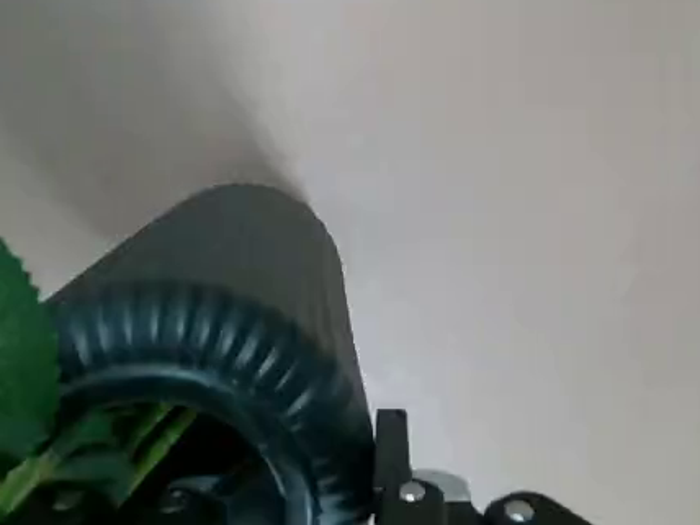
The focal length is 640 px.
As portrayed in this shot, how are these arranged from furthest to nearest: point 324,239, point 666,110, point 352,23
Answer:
point 666,110 > point 352,23 > point 324,239

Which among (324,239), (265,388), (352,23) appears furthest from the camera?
(352,23)

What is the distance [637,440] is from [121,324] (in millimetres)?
368

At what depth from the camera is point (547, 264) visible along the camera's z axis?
0.36 metres

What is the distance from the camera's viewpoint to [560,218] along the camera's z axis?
0.36 metres

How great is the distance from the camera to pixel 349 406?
131 millimetres

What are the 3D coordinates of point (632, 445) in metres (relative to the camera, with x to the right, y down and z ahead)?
(0.178, 0.115, 0.398)

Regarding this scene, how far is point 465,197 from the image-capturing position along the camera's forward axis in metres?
0.35

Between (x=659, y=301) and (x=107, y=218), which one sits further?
(x=659, y=301)

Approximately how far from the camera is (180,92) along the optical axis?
1.027 feet

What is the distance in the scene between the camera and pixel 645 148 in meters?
0.36

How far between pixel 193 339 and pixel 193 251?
0.143 feet

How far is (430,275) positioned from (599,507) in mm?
191

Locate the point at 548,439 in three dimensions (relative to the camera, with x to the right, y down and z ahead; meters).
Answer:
(0.121, 0.107, 0.386)

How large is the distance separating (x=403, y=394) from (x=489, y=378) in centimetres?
5.2

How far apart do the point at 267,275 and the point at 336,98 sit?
0.19 metres

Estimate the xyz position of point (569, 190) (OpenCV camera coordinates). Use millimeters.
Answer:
(127, -42, 358)

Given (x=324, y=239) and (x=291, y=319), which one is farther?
(x=324, y=239)

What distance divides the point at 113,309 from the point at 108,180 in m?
0.21

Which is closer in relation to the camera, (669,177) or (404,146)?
(404,146)

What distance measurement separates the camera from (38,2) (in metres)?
0.29

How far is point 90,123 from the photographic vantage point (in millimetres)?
309

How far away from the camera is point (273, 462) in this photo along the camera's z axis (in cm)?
12.6
